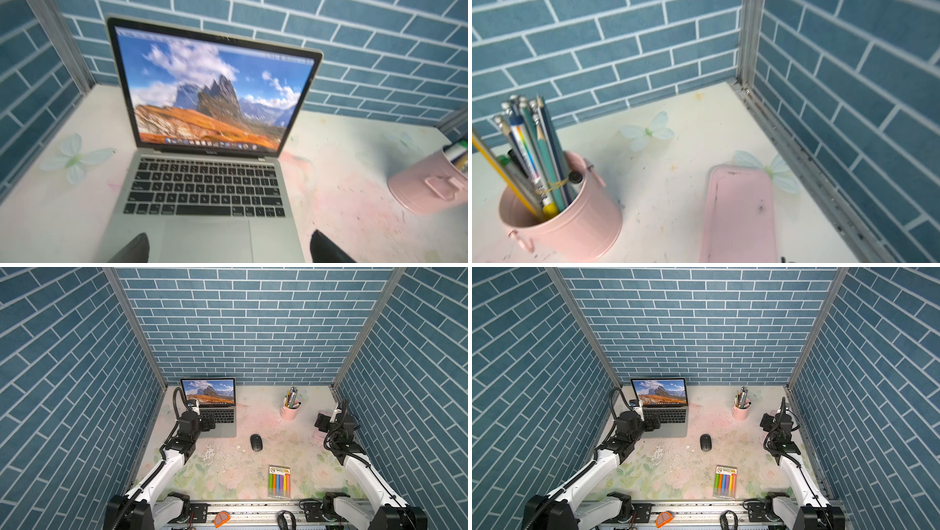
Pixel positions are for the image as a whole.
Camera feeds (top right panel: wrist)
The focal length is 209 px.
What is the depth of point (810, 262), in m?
0.265
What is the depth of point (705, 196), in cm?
33.5
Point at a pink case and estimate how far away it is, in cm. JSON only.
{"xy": [737, 235], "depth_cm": 26.6}
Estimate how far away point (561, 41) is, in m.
0.379
